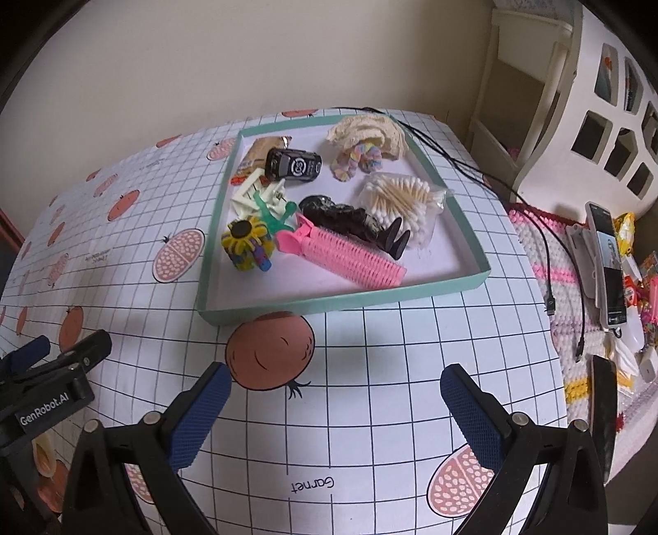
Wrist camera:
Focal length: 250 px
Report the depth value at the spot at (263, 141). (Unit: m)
0.282 meters
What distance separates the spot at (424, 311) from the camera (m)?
0.194 meters
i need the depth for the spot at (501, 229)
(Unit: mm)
237 millimeters
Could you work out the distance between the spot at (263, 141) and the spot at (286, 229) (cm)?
16.0 centimeters
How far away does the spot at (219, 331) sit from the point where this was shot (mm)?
190 millimeters
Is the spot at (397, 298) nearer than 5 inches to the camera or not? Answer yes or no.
no
